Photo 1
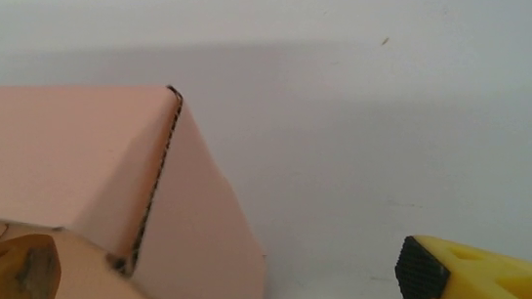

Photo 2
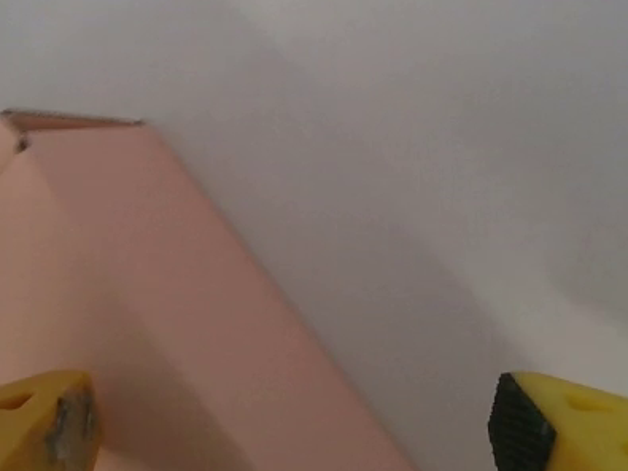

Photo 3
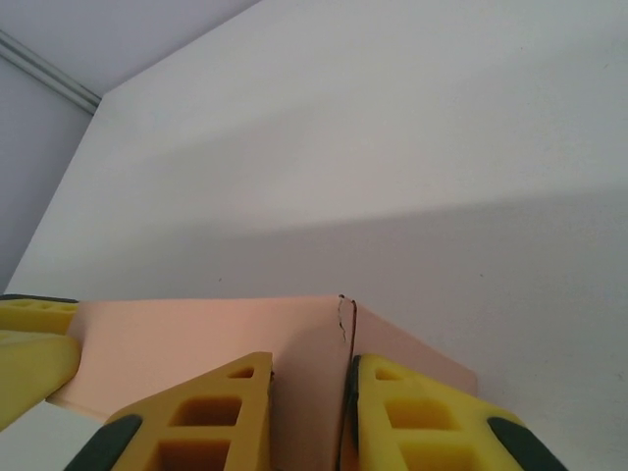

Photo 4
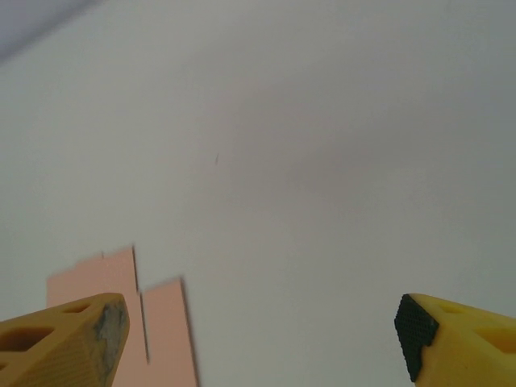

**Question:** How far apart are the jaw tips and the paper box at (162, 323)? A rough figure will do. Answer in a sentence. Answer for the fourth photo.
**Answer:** Measured from the fingertips, the paper box at (162, 323) is 17 cm away.

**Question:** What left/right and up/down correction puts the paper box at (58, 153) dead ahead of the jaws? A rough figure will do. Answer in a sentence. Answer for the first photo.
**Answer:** Depth aside, aligning with the paper box at (58, 153) needs a move of 3 cm left and 3 cm up.

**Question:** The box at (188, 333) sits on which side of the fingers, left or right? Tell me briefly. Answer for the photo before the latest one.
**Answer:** The box at (188, 333) lies to the gripper's left.

